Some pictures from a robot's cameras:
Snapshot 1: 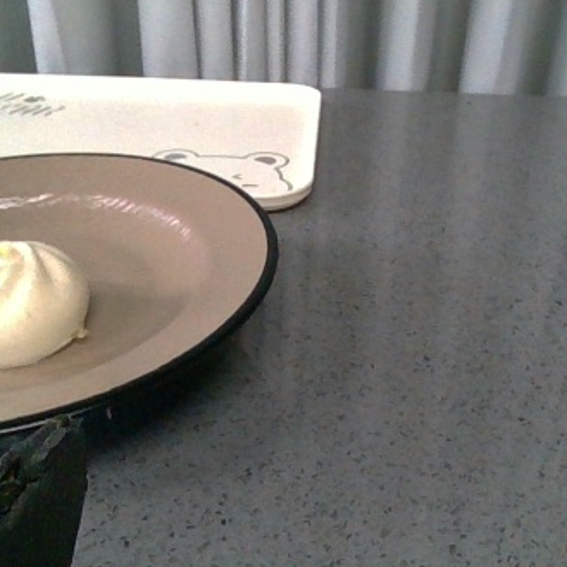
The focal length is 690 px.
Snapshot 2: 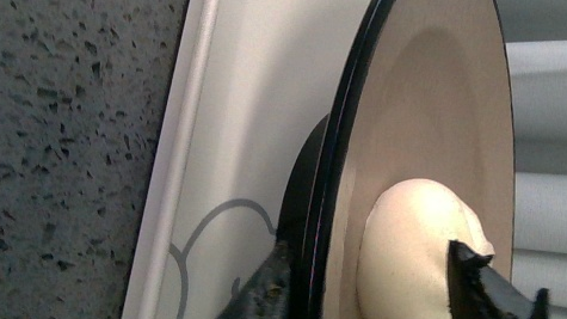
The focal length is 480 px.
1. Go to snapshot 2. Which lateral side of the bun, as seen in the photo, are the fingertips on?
Left.
